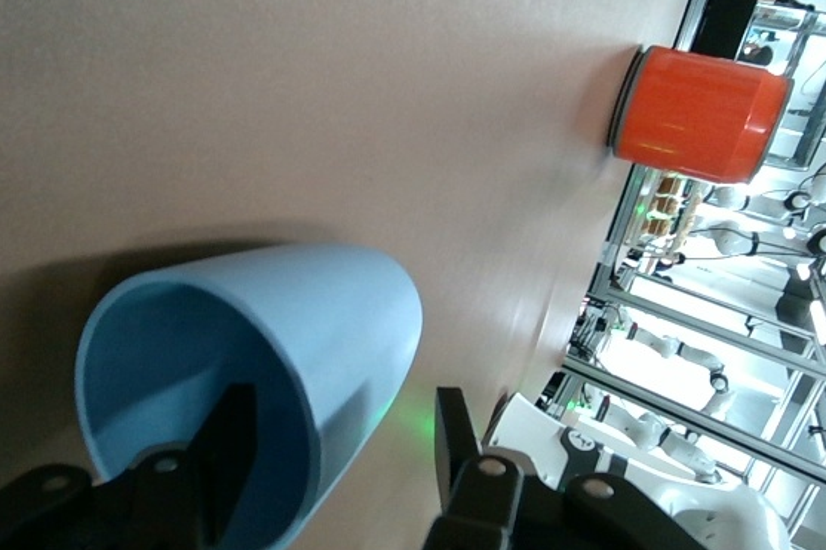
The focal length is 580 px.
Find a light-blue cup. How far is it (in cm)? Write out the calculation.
Location: (312, 323)
Endpoints: (127, 280), (358, 451)
Span in the image = √((358 − 127)² + (451 − 280)²) = 287 px
Actual span ≈ 7.7 cm
Depth = focal length × actual span ÷ span in the image = 580 × 7.7 ÷ 287 = 15.6 cm
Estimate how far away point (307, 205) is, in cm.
23.4
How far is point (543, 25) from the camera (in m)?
0.432
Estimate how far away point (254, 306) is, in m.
0.136
